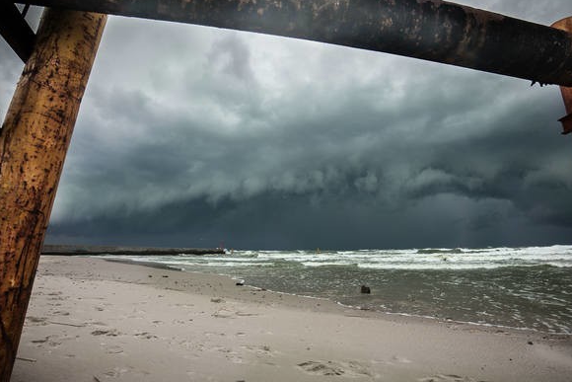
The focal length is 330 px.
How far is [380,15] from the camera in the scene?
5.81 ft

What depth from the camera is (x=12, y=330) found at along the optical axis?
1.43 metres

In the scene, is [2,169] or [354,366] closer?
[2,169]

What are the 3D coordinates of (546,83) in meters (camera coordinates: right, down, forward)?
(1.80, -0.74, 2.26)

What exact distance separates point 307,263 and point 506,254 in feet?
57.1

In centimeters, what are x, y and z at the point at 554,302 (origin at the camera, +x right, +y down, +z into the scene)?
(538, 223, 659)

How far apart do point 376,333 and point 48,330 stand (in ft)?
10.6

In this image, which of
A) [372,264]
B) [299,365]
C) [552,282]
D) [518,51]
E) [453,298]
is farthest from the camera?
[372,264]

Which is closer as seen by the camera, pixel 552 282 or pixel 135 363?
pixel 135 363

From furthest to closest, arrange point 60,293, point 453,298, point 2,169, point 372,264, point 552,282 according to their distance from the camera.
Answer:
point 372,264 → point 552,282 → point 453,298 → point 60,293 → point 2,169

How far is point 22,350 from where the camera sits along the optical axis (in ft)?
7.08

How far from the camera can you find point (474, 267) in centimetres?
1622

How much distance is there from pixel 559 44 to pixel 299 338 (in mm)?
3198

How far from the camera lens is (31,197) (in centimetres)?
144

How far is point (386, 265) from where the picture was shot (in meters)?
19.7

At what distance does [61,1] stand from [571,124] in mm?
3776

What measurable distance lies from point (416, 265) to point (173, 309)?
56.6 ft

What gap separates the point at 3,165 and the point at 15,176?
0.23ft

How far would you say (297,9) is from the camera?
1.67m

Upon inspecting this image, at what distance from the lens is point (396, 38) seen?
1.83 metres

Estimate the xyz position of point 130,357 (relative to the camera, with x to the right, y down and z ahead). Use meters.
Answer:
(-1.08, 1.17, 2.32)

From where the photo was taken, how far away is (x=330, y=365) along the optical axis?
2526 mm

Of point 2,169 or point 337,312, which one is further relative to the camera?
point 337,312
